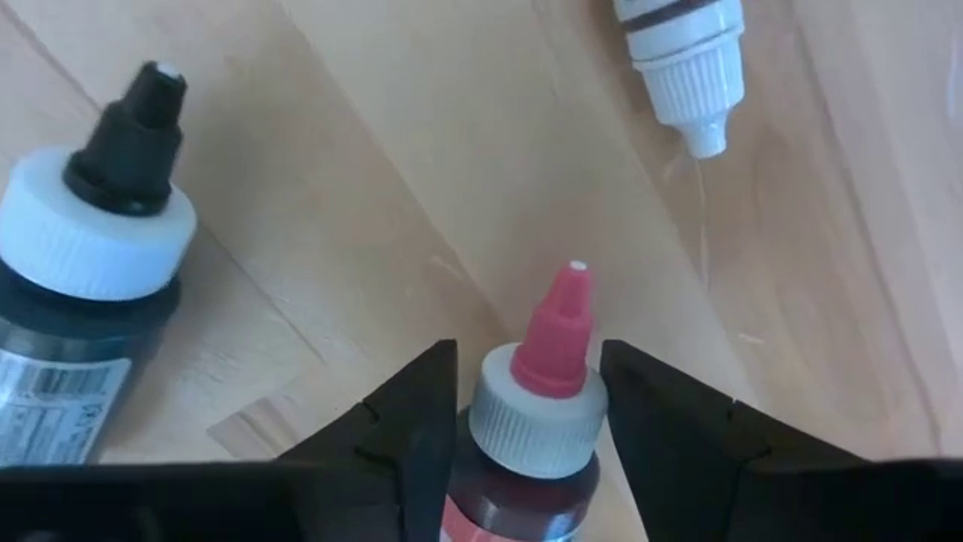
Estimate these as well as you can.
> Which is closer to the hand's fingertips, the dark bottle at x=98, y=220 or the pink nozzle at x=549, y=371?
pink nozzle
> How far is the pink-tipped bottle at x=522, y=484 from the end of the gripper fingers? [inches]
1.1
